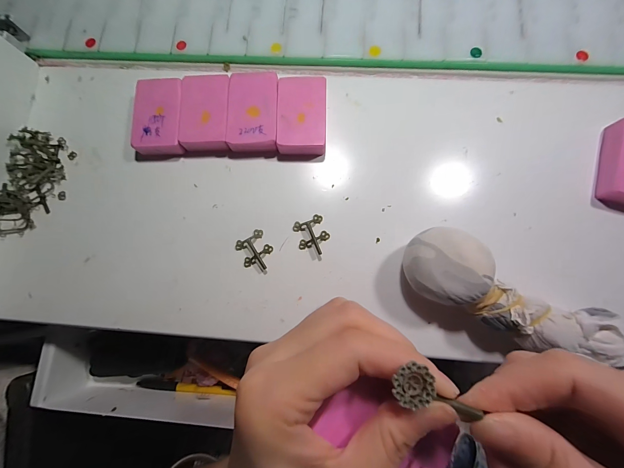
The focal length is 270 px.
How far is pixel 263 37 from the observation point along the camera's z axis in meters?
0.268

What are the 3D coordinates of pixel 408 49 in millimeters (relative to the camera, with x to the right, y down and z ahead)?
(92, -176, 258)

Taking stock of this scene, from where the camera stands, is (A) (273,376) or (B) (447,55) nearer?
(A) (273,376)

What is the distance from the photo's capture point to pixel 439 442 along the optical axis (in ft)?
0.410

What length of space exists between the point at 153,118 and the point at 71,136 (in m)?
0.094

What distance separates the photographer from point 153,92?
0.247 metres

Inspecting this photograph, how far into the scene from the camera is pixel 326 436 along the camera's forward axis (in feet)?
0.350

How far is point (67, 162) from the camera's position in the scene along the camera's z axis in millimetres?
262

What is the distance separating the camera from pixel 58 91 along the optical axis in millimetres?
276

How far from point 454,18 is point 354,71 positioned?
4.26 inches

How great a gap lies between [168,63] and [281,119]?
14.7 centimetres

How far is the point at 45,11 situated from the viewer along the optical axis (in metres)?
0.286

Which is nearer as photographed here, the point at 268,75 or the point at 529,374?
the point at 529,374

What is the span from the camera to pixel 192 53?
0.892 feet

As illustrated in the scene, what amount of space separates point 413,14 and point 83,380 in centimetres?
52.6

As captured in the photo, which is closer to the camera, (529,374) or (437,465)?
(529,374)

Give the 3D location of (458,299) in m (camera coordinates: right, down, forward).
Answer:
(0.102, 0.045, 0.187)

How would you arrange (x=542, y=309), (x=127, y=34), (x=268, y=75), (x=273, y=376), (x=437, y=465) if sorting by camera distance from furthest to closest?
(x=127, y=34) → (x=268, y=75) → (x=542, y=309) → (x=437, y=465) → (x=273, y=376)

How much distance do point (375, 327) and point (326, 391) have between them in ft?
0.106

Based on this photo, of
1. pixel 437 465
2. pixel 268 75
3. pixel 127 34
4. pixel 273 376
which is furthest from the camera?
pixel 127 34

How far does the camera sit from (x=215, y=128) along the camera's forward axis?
242mm

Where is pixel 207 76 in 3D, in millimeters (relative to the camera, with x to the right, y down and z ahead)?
(-97, -147, 250)

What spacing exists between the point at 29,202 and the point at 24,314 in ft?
0.335
